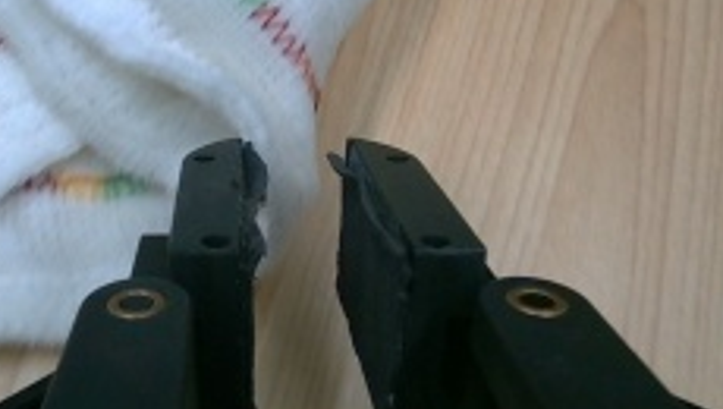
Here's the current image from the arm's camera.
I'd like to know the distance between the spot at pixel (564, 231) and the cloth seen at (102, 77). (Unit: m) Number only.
0.089
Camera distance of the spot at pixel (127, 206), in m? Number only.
0.109
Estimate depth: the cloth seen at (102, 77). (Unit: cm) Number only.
11.2
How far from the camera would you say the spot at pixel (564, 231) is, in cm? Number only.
13.5
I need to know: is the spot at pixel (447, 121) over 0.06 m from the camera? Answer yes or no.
yes
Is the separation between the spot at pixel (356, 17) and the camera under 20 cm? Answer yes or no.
yes
